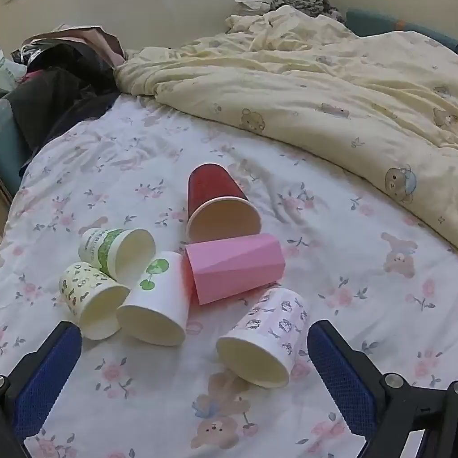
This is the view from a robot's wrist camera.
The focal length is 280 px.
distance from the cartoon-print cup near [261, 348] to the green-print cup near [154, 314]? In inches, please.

Straight line: 3.9 in.

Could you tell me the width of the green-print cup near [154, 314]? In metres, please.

My estimate is 0.057 m.

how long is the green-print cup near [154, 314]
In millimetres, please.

Around 98 mm long.

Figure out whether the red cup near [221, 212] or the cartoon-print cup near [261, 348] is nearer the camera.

It's the cartoon-print cup.

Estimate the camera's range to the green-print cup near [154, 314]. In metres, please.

The camera is 0.237 m from the green-print cup near [154, 314].

